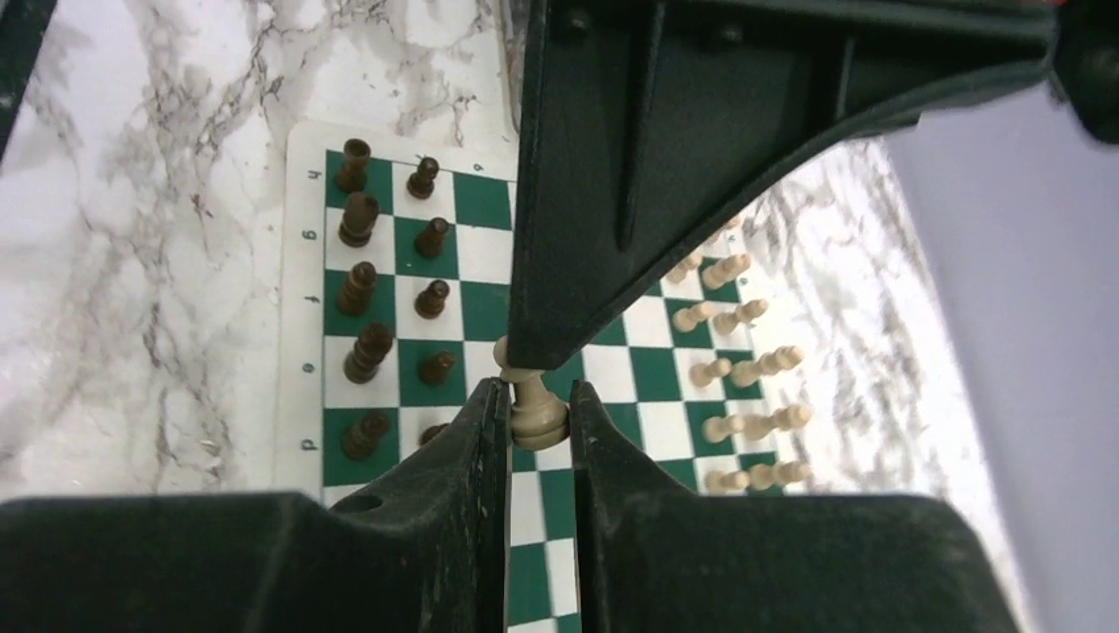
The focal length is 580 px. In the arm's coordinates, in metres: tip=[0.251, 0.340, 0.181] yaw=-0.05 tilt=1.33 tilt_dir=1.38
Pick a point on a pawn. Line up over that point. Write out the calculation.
Pawn: pixel (421, 181)
Where the gripper would land: (394, 478)
Error right in the picture ≈ -0.006 m (measured in the arm's xy plane; from this camera angle, the point appears right of the landing spot)
Error up in the picture ≈ 0.165 m
Picture right, in the arm's axes = (cos(yaw), sin(yaw)) = (cos(-0.05), sin(-0.05)) = (0.999, -0.050)
Picture up, in the arm's axes = (-sin(yaw), cos(yaw)) = (0.050, 0.999)
Move = error right * picture right + error up * picture up = -0.006 * (0.999, -0.050) + 0.165 * (0.050, 0.999) = (0.002, 0.165) m
Target = tip + move = (0.251, 0.340) + (0.002, 0.165) = (0.253, 0.505) m
Length of the move = sqrt(0.002^2 + 0.165^2) = 0.165 m
Lined up before the move (within 0.02 m)? 0.165 >= 0.02, so no
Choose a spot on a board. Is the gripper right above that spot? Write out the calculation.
Board: pixel (635, 361)
Where the gripper would land: (394, 478)
Error right in the picture ≈ 0.144 m
Error up in the picture ≈ 0.082 m
Picture right, in the arm's axes = (cos(yaw), sin(yaw)) = (cos(-0.05), sin(-0.05)) = (0.999, -0.050)
Picture up, in the arm's axes = (-sin(yaw), cos(yaw)) = (0.050, 0.999)
Move = error right * picture right + error up * picture up = 0.144 * (0.999, -0.050) + 0.082 * (0.050, 0.999) = (0.148, 0.075) m
Target = tip + move = (0.251, 0.340) + (0.148, 0.075) = (0.399, 0.415) m
Length of the move = sqrt(0.148^2 + 0.075^2) = 0.166 m
Lined up (within 0.02 m)? 0.166 >= 0.02, so no
